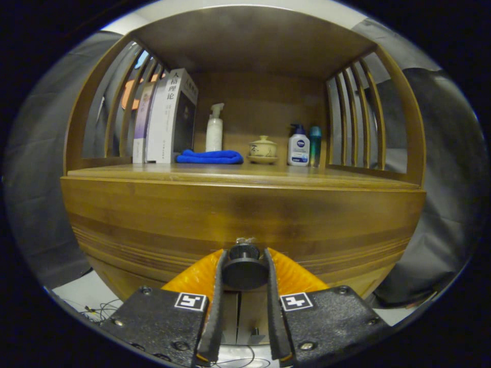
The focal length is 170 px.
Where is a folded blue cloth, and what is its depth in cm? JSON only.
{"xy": [209, 157], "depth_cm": 34.2}
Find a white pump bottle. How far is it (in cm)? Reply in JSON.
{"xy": [214, 129], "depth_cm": 41.8}
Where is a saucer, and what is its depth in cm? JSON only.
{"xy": [264, 160], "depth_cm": 41.5}
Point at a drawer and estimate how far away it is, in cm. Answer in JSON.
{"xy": [147, 225], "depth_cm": 14.0}
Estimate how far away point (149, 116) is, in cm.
29.6
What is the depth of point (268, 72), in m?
0.42
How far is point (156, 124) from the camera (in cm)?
30.0
